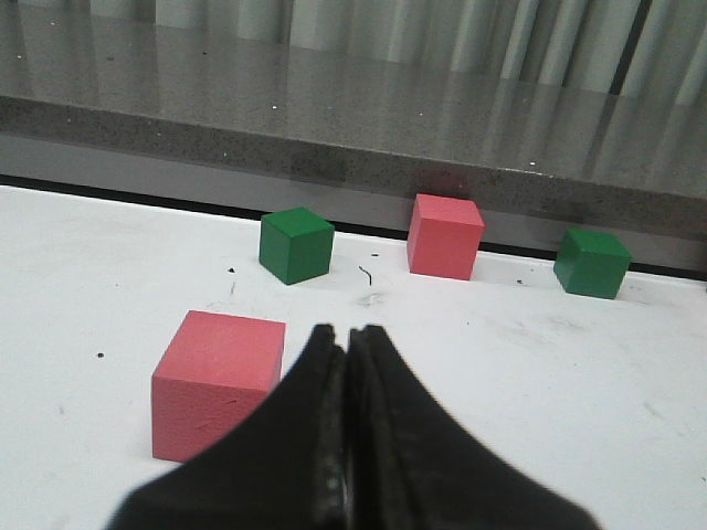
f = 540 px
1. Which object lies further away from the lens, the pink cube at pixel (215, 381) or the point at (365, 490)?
It's the pink cube at pixel (215, 381).
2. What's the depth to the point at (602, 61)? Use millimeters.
The point at (602, 61) sits about 1119 millimeters away.
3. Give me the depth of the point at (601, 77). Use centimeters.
113.2 centimeters from the camera.
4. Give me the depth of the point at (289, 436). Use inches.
2.9 inches, roughly.
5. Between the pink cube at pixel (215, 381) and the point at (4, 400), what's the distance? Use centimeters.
Roughly 14.7 centimeters.
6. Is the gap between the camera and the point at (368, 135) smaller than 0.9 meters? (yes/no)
yes
